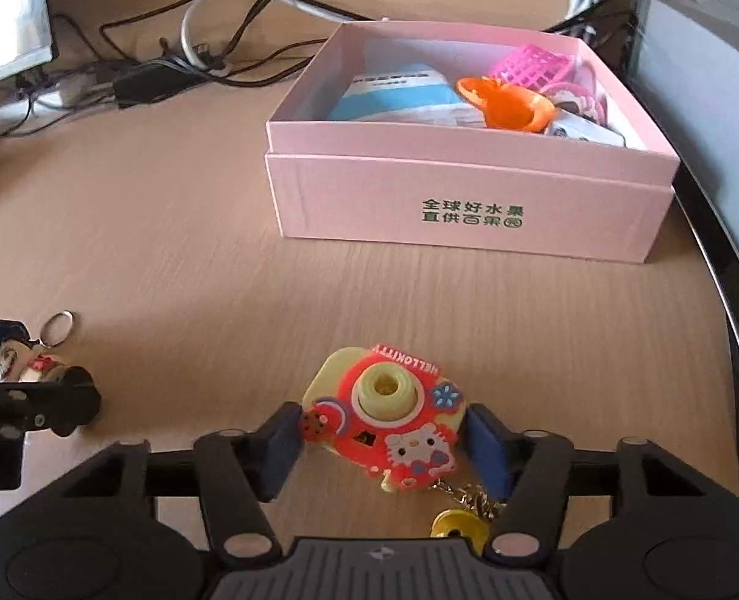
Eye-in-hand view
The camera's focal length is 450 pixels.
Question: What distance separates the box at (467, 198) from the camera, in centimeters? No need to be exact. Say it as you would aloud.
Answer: Twenty-one centimetres.

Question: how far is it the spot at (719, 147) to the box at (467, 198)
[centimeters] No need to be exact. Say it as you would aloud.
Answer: Sixteen centimetres.

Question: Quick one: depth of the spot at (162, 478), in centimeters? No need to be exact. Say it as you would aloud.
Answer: Eight centimetres.

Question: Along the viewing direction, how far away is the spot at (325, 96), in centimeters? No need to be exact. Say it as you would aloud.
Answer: Twenty-eight centimetres.

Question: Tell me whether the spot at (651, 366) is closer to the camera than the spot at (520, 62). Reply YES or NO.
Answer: YES.

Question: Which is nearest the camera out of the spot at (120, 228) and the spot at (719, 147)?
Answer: The spot at (719, 147).

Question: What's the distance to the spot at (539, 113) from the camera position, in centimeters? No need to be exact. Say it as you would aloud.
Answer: Twenty-five centimetres.

